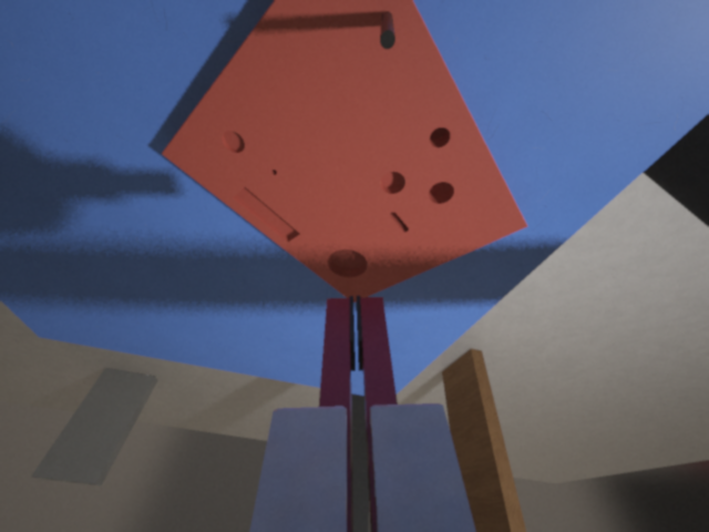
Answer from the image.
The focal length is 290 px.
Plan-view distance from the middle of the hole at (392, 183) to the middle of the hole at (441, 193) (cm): 3.4
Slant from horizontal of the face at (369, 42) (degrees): 0
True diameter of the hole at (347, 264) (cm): 3.6
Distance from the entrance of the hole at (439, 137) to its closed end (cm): 1.3
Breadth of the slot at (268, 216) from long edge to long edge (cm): 1.6
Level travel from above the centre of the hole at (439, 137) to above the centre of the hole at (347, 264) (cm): 12.5
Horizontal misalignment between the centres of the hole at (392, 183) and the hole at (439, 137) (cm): 4.0
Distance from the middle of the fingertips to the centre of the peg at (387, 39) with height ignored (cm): 8.3
